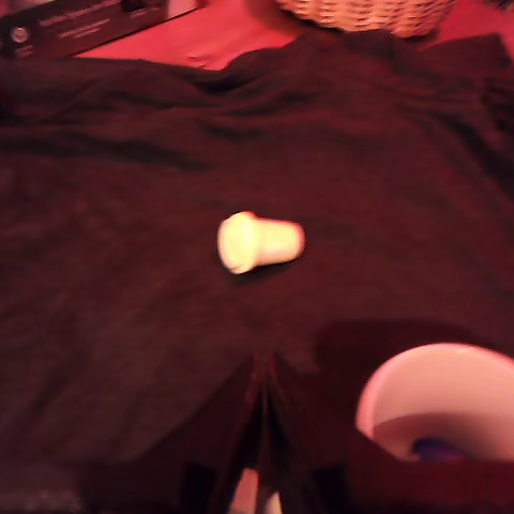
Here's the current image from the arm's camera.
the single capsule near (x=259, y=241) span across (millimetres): 32
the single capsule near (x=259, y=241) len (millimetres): 55
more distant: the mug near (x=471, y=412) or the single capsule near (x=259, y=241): single capsule
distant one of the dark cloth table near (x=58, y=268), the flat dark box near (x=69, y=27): flat dark box
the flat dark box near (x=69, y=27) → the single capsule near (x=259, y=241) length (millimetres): 299
